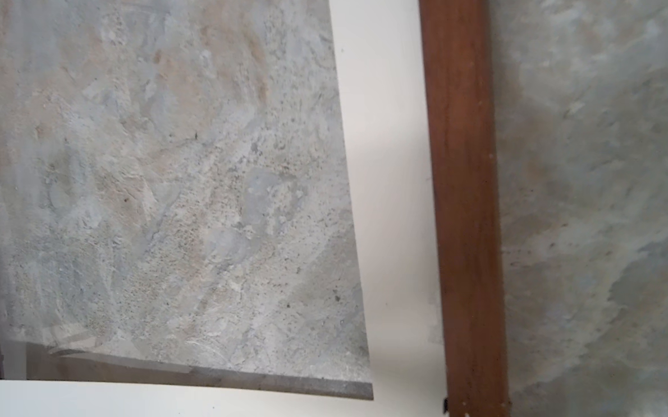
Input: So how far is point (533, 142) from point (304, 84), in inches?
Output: Approximately 3.0 inches
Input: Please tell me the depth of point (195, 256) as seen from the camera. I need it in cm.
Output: Approximately 16.2 centimeters
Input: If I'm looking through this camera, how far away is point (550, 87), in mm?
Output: Approximately 103 millimeters
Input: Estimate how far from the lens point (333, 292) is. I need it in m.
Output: Approximately 0.132 meters
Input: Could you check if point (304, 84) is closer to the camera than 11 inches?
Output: Yes
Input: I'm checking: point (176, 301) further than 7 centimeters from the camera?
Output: Yes
